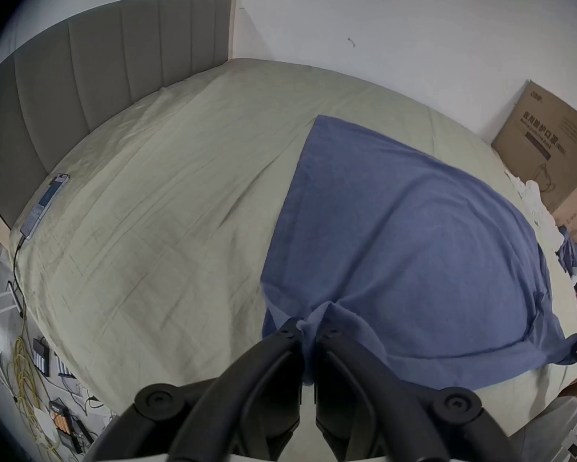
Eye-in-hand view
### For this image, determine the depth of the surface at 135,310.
15.5 cm

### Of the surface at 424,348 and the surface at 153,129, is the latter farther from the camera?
Yes

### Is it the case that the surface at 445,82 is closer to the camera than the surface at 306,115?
No

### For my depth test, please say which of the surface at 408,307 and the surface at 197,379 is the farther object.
The surface at 408,307

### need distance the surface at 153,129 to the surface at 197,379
42.8 cm

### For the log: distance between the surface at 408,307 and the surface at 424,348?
4.9 cm

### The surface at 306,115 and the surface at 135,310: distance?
44.3 cm

